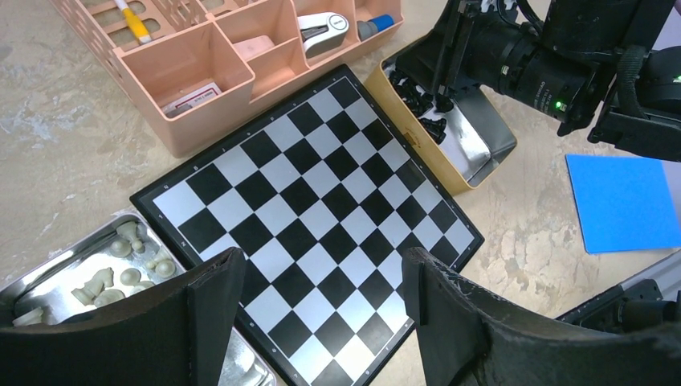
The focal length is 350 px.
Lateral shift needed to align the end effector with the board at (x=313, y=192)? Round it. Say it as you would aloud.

Left by three centimetres.

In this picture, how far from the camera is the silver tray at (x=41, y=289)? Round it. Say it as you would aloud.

Twenty-seven centimetres.

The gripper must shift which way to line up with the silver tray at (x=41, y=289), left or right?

Left.

